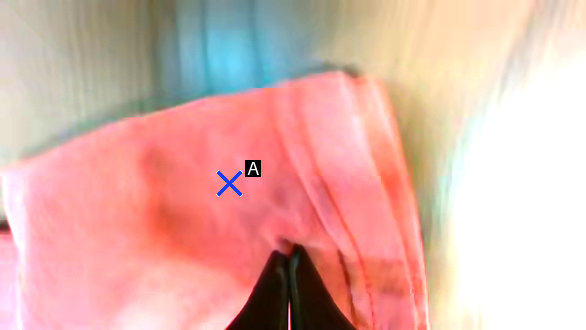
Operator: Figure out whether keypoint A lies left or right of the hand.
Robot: left
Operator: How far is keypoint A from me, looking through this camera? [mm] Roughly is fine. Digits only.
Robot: 94
